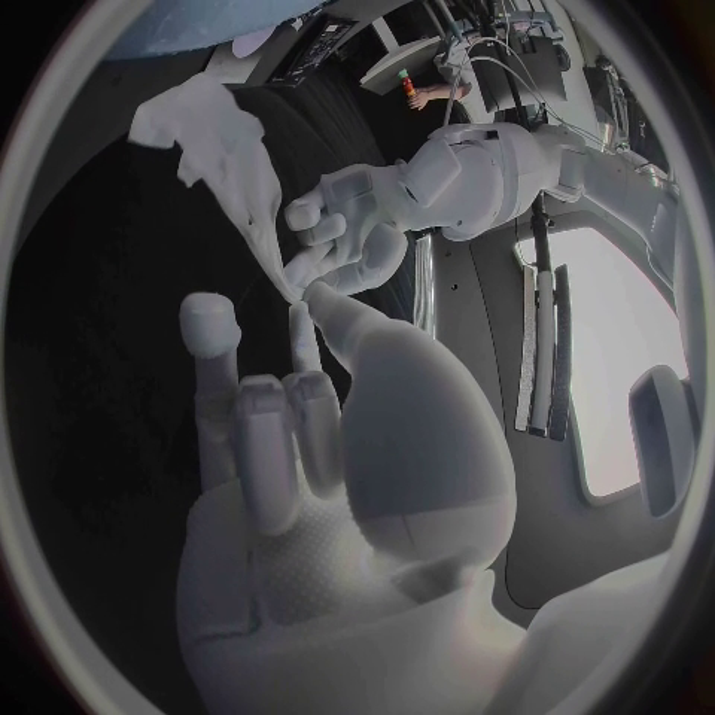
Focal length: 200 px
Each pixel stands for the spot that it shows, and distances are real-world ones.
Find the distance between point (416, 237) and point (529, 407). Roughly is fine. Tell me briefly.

roughly 2.6 m

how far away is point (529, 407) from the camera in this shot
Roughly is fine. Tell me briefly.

It's about 0.4 m away.

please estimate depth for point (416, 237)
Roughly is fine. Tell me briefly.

Looks like 2.5 m.

